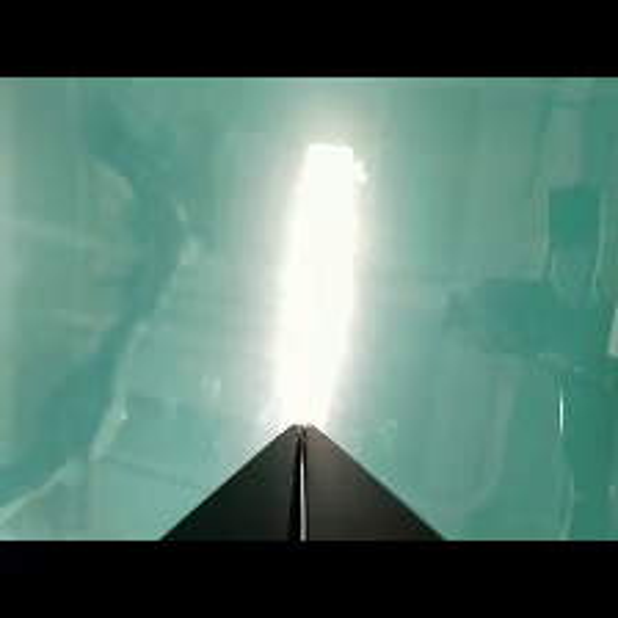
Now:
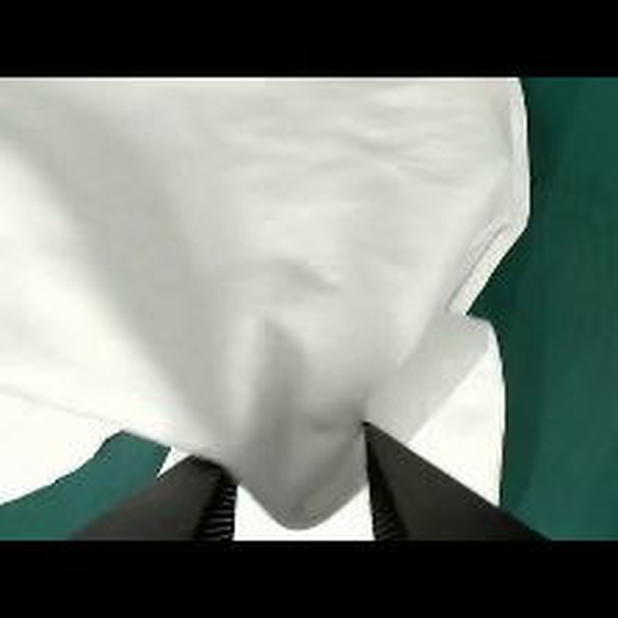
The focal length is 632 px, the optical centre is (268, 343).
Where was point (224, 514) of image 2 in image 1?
on the gripper
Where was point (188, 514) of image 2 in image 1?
on the gripper
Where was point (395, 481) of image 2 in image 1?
on the gripper
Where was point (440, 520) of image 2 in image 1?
on the gripper
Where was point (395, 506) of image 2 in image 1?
on the gripper
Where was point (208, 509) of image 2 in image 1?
on the gripper
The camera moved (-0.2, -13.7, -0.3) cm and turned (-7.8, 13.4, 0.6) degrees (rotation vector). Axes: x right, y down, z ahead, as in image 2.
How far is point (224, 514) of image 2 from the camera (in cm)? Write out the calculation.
Same point in image 1: it moves with the camera, so can't triangulate
Depth by eye ~ 14.8 cm
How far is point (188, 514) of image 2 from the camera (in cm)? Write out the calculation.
Same point in image 1: it moves with the camera, so can't triangulate
Depth by eye ~ 12.1 cm
